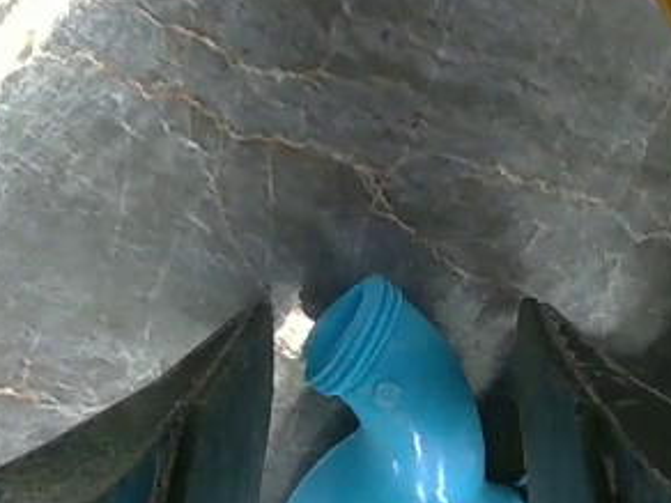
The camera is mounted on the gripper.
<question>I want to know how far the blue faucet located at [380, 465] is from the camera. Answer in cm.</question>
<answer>14.7</answer>
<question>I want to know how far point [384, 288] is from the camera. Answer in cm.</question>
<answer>14.3</answer>
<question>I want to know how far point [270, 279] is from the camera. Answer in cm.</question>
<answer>14.9</answer>
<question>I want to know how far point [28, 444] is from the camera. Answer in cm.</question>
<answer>16.2</answer>
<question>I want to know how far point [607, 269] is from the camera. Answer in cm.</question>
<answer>15.1</answer>
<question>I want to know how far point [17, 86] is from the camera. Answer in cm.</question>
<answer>13.2</answer>
